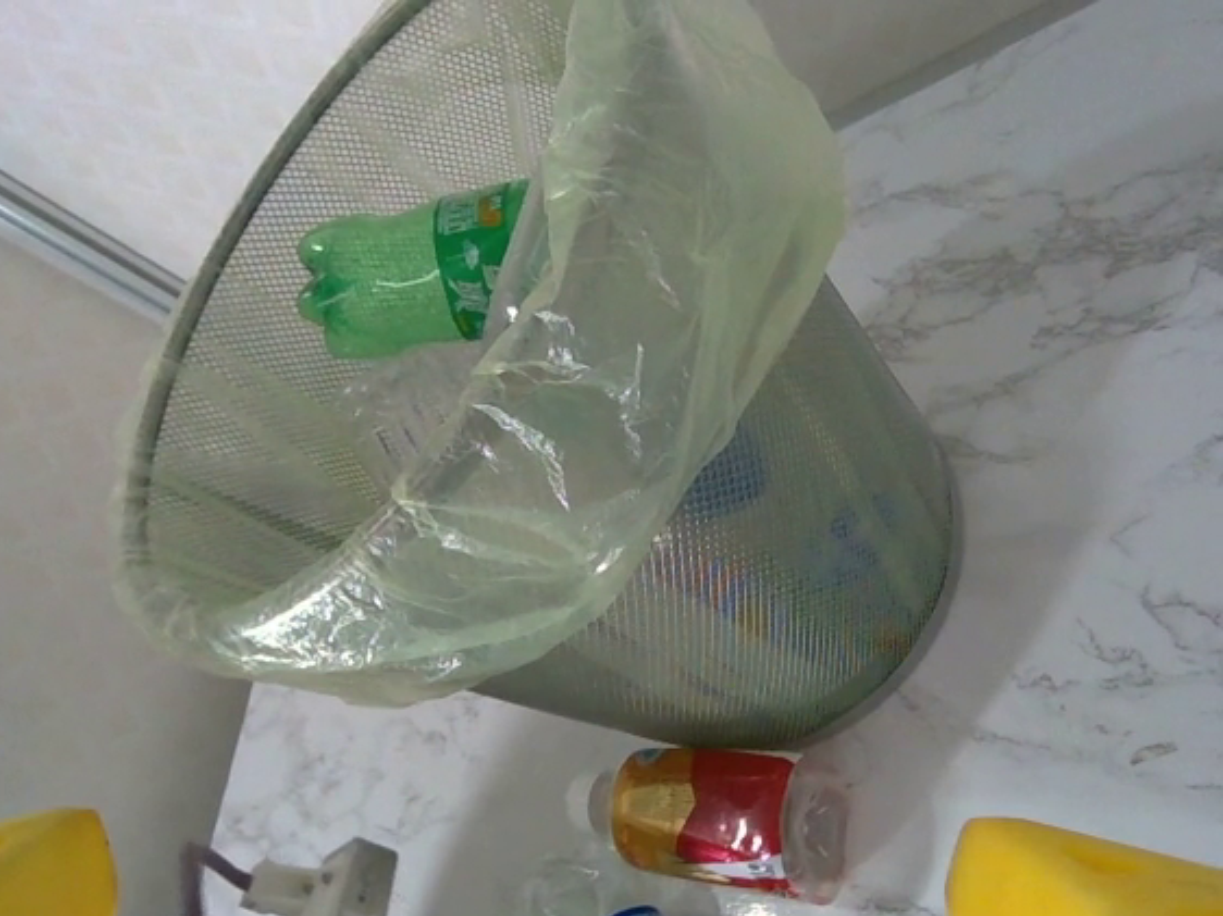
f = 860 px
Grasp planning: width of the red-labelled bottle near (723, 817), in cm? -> 5.5cm
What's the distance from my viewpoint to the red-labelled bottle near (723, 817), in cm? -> 35.3cm
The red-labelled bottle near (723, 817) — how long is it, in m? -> 0.119m
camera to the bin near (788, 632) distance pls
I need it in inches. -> 12.4in
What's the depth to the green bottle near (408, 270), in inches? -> 13.7in
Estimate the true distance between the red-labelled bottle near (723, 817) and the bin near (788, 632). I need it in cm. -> 9.1cm
